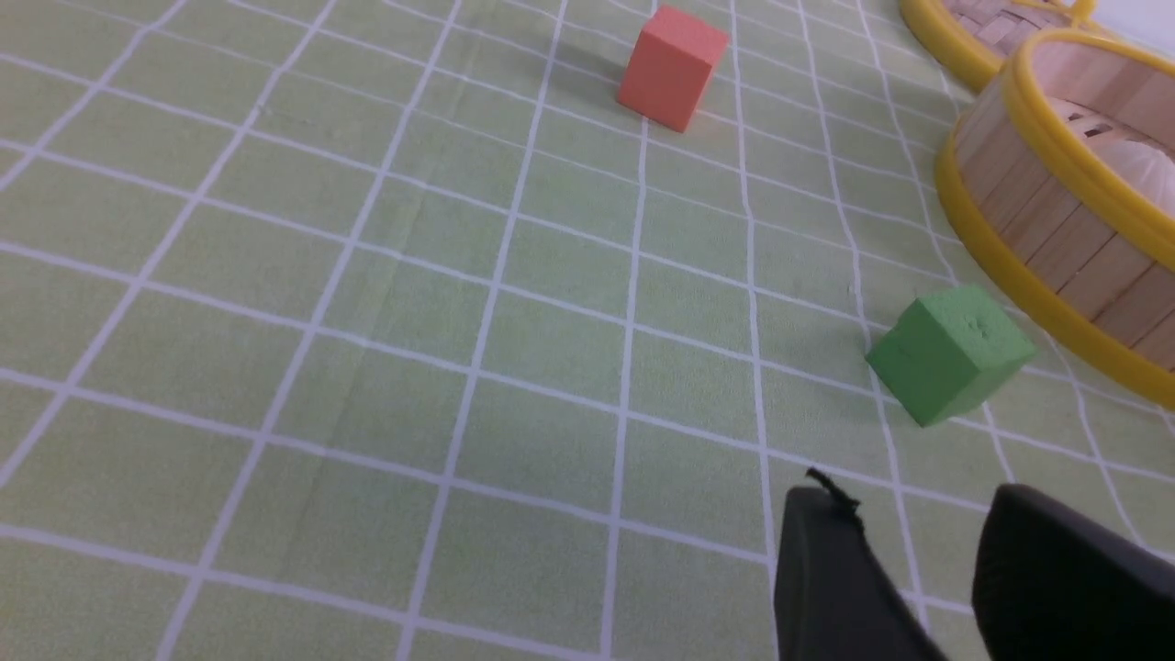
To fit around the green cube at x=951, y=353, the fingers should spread 4.9 centimeters.
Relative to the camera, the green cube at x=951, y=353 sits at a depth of 28.4 centimeters.
